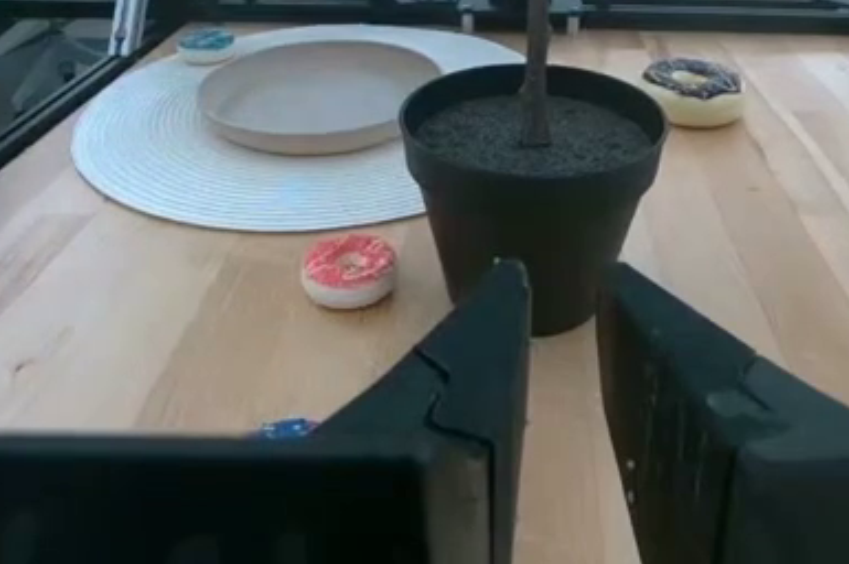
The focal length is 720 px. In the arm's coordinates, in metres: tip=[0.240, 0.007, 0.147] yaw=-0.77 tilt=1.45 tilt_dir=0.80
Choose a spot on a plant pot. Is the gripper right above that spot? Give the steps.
Plant pot: at (550, 221)
Where the gripper would land: below the picture
Gap right in the picture ≈ 0.011 m
Gap up in the picture ≈ 0.164 m
Picture right, in the arm's axes = (cos(yaw), sin(yaw)) = (cos(-0.77), sin(-0.77)) = (0.718, -0.696)
Picture up, in the arm's axes = (-sin(yaw), cos(yaw)) = (0.696, 0.718)
Move = gap right × picture right + gap up × picture up = 0.011 × (0.718, -0.696) + 0.164 × (0.696, 0.718) = (0.122, 0.110) m
Goal = tip + move = (0.240, 0.007) + (0.122, 0.110) = (0.362, 0.117) m
Distance to move = √(0.122² + 0.110²) = 0.164 m
Lined up (within 0.02 m)? 0.164 ≥ 0.02, so no
